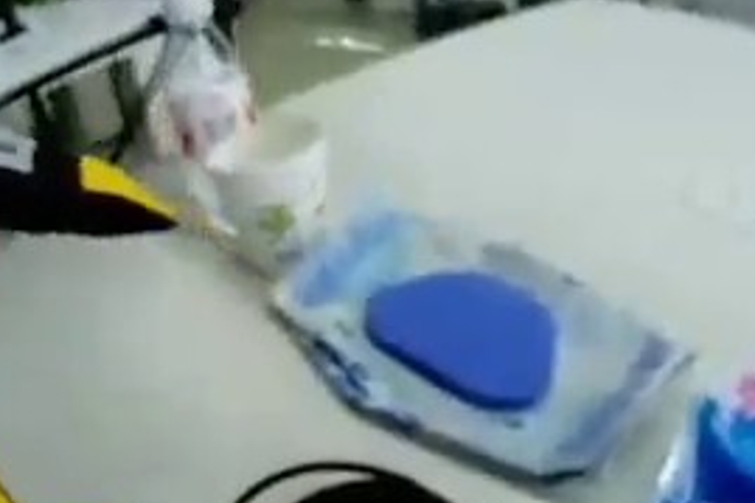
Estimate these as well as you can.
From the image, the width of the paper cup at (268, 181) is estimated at 7 cm.
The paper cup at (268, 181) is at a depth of 32 cm.
